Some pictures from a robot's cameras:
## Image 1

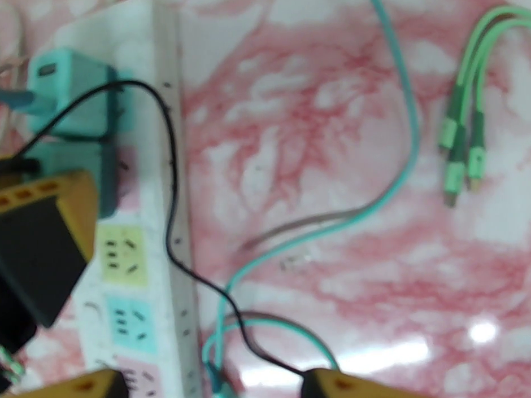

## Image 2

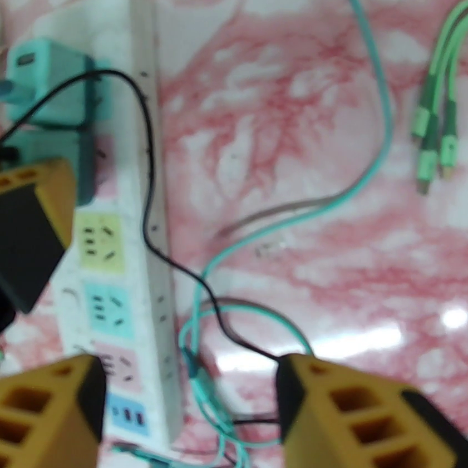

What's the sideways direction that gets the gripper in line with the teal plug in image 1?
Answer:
left
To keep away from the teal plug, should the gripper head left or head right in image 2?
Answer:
right
